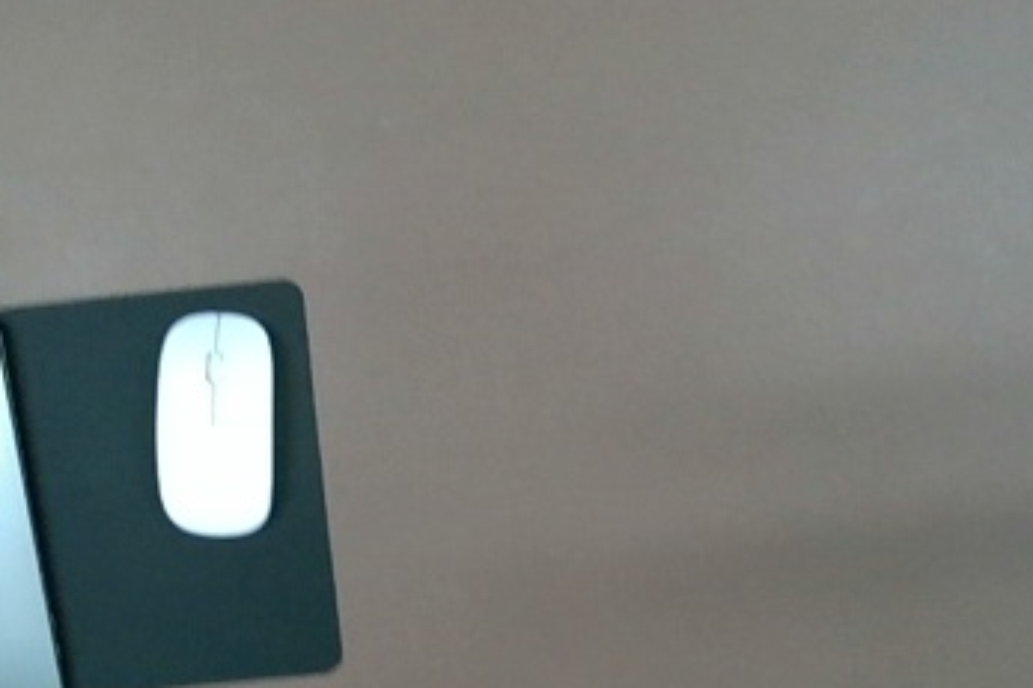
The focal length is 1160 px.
how wide would u say the white mouse is
A: 19.5 cm
B: 35.3 cm
C: 10.8 cm
D: 6.0 cm
D
What's the span of the white mouse along its longest direction?
A: 11.5 cm
B: 5.3 cm
A
